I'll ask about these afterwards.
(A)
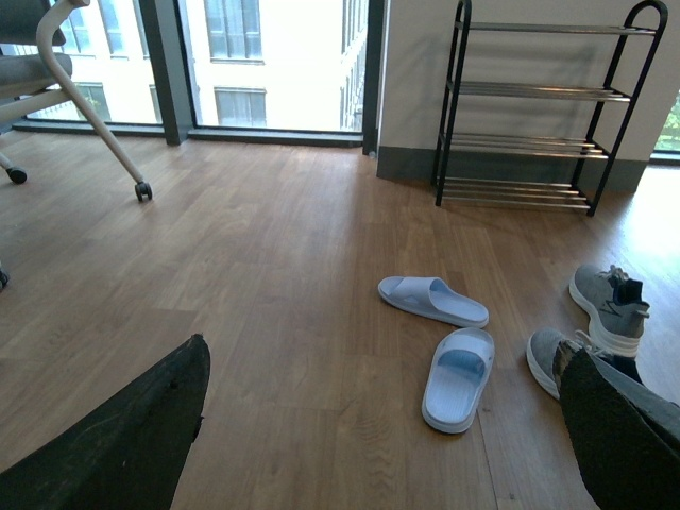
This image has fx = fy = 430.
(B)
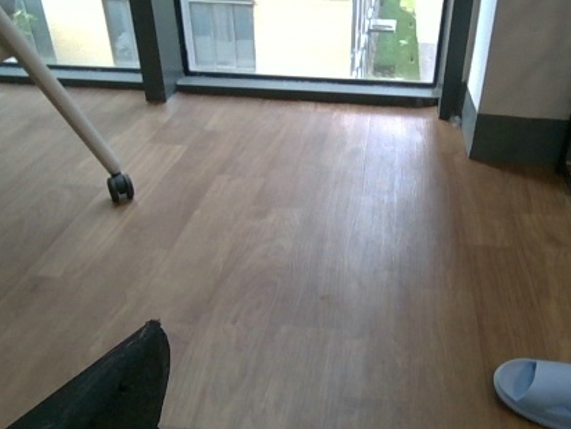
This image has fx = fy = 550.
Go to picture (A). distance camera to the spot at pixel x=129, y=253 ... 3.6 feet
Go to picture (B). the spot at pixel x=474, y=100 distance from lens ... 4.1 feet
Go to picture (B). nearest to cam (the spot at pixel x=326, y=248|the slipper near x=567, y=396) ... the slipper near x=567, y=396
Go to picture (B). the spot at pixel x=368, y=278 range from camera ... 2.9 feet
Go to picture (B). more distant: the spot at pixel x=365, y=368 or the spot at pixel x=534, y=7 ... the spot at pixel x=534, y=7
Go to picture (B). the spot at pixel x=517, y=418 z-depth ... 2.1 feet
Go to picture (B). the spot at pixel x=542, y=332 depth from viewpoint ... 2.5 feet
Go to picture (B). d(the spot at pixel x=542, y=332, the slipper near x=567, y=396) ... 0.6 feet
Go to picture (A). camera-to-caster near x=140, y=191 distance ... 4.4 feet
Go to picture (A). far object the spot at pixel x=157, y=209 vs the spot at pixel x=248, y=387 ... the spot at pixel x=157, y=209
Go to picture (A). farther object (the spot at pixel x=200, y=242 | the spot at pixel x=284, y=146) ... the spot at pixel x=284, y=146
